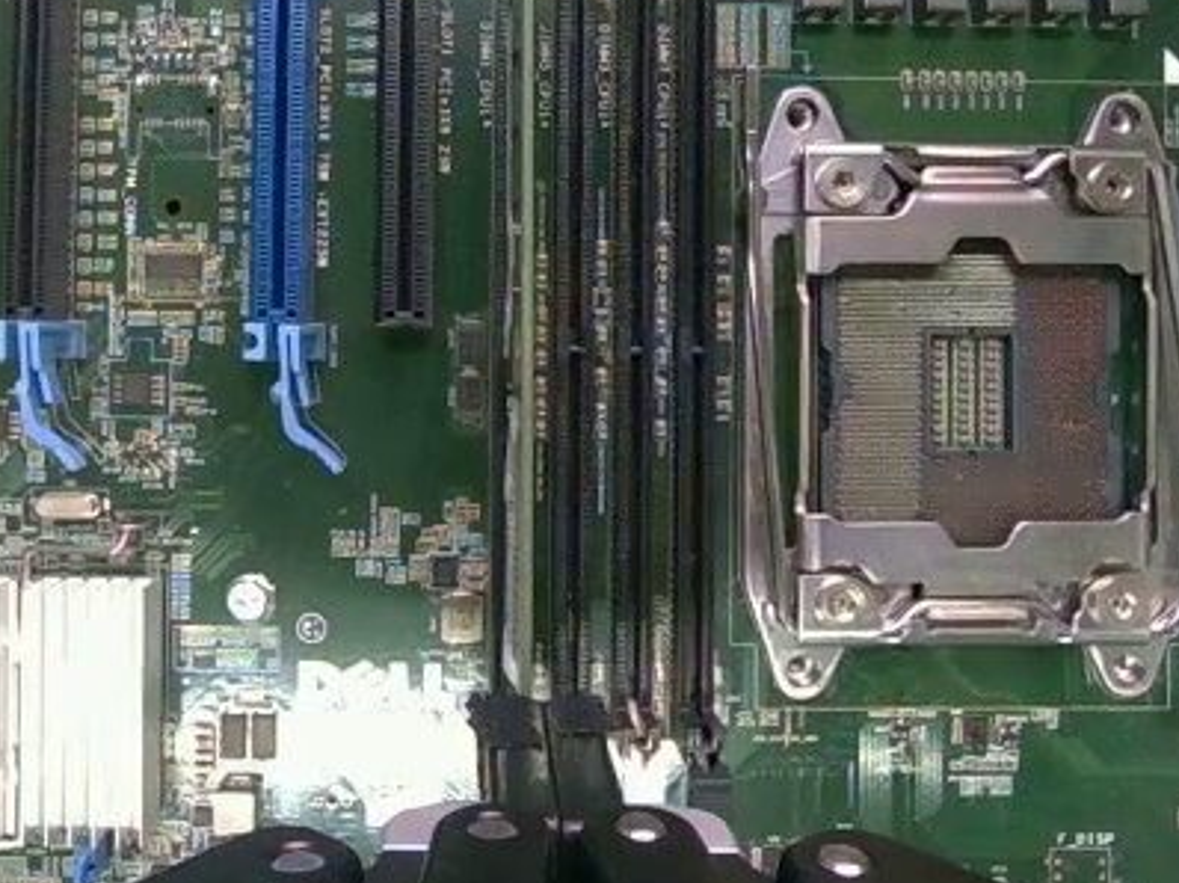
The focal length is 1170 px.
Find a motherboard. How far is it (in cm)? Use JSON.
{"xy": [670, 146], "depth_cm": 19.9}
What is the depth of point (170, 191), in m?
0.199
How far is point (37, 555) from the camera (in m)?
0.197
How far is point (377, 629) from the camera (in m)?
0.197
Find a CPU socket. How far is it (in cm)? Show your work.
Pixel: (979, 463)
Edges: (984, 146), (984, 641)
Apparent size = 641 - 146 = 495 px
Physical size ≈ 8.3 cm
Distance = focal length × physical size / apparent size = 1170 × 8.3 / 495 = 19.6 cm
